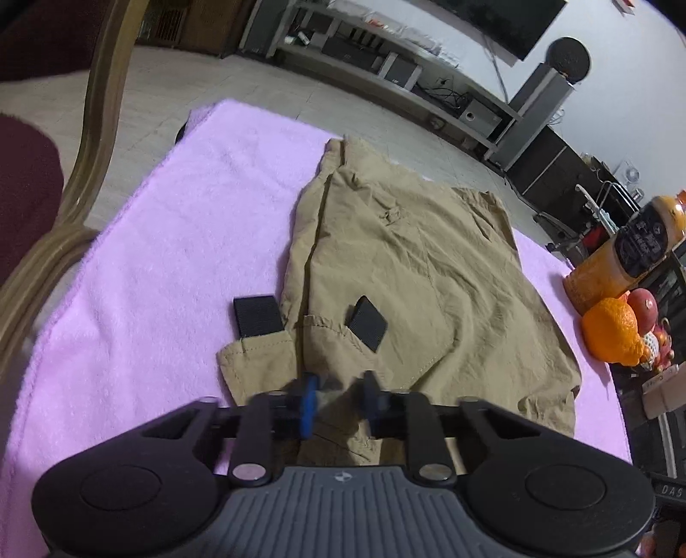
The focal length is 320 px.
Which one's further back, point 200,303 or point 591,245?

point 591,245

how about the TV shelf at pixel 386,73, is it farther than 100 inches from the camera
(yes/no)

no

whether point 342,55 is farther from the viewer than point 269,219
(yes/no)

yes

